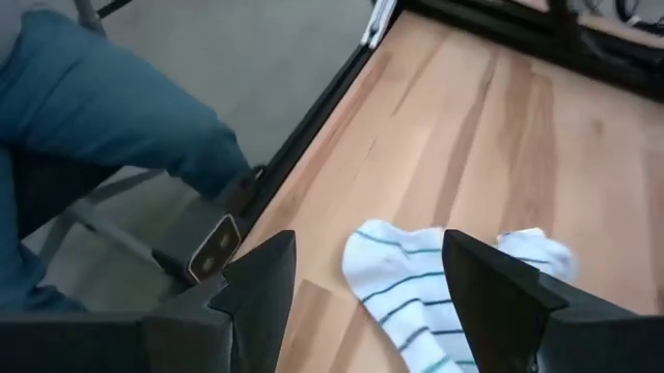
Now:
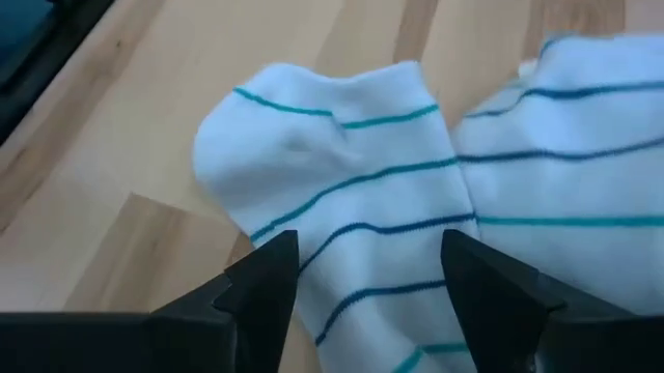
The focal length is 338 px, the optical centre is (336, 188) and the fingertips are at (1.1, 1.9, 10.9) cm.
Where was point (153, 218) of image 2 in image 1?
[313, 294]
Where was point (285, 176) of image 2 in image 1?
[380, 273]
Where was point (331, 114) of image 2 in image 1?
[400, 245]
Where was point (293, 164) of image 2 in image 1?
[383, 267]
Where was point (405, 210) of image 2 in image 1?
[436, 294]
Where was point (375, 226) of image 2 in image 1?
[422, 300]
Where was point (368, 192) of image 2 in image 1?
[418, 283]
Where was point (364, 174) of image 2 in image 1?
[416, 275]
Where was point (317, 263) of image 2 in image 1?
[395, 316]
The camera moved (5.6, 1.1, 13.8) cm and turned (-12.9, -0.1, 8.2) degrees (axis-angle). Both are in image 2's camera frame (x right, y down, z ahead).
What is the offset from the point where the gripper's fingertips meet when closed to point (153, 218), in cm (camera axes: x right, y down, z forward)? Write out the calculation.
Match in image 1: (313, 294)
Lens distortion: small
Without the rotation = (313, 294) rotated by (12.9, 0.1, -8.2) degrees = (324, 217)
Parallax in x = 324 - 153 = 171 px
Pixels from centre = 324 - 336 = -12 px
Depth = (focal length * move right - pixels from centre * move ahead) / parallax = (338 * 5.6 - (-12) * 13.8) / 171 = (1892.8 - (-165.6)) / 171 = 2058.4 / 171 = 12.0 cm
Right of the camera = (x - centre x) * depth / focal length = (153 - 336) * 12.0 / 338 = -6.5 cm
Down from the camera = (y - centre y) * depth / focal length = (218 - 188) * 12.0 / 338 = 1.1 cm
Offset = (right, down, depth) - fingertips = (-6.5, 1.1, 12.0) - (1.1, 1.9, 10.9) = (-7.6, -0.8, 1.1) cm
Between the fingers? no
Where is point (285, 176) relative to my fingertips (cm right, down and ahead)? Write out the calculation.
Match in image 1: (380, 273)
Lens distortion: small
Without the rotation = (380, 273) rotated by (12.9, 0.1, -8.2) degrees = (385, 189)
Parallax in x = 385 - 285 = 100 px
Pixels from centre = 385 - 336 = 49 px
Depth = (focal length * move right - pixels from centre * move ahead) / parallax = (338 * 5.6 - 49 * 13.8) / 100 = (1892.8 - 676.2) / 100 = 1216.6 / 100 = 12.2 cm
Right of the camera = (x - centre x) * depth / focal length = (285 - 336) * 12.2 / 338 = -1.8 cm
Down from the camera = (y - centre y) * depth / focal length = (176 - 188) * 12.2 / 338 = -0.4 cm
Offset = (right, down, depth) - fingertips = (-1.8, -0.4, 12.2) - (1.1, 1.9, 10.9) = (-2.9, -2.3, 1.3) cm
Between the fingers? no
